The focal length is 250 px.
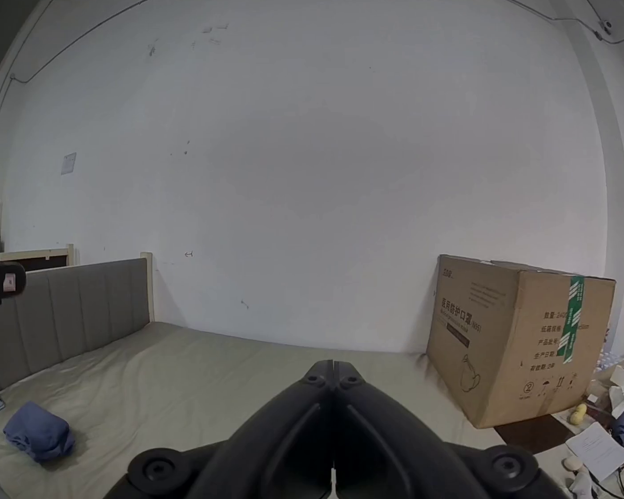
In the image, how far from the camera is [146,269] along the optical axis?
47.87 inches

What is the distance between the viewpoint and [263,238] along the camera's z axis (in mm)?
1204

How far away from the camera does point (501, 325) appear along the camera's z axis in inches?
21.64

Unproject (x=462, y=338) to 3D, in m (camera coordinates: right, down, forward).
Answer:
(0.544, 0.323, 0.777)

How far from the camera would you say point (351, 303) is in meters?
1.168

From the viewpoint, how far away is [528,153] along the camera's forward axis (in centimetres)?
99.4

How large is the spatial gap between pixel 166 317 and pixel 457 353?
1.471 metres

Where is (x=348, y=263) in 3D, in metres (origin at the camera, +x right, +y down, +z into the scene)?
(0.169, 0.065, 1.163)

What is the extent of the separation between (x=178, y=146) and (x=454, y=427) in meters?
1.760

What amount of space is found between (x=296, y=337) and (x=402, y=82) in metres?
1.420

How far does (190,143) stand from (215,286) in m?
0.791

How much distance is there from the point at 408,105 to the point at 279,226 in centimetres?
89.1

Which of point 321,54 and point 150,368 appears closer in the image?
point 150,368

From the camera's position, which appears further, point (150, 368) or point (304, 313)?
point (304, 313)

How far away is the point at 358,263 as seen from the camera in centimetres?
115.7

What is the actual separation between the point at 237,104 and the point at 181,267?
3.024 feet

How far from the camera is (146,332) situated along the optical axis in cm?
107.9

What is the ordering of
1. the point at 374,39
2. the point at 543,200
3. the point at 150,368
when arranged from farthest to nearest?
the point at 374,39 → the point at 543,200 → the point at 150,368

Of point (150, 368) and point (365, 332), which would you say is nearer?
point (150, 368)

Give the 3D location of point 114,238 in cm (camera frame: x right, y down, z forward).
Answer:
(-126.5, -8.0, 131.5)

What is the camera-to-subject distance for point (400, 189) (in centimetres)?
111.7

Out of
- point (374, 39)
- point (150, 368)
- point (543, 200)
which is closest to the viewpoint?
point (150, 368)

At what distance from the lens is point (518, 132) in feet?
3.271
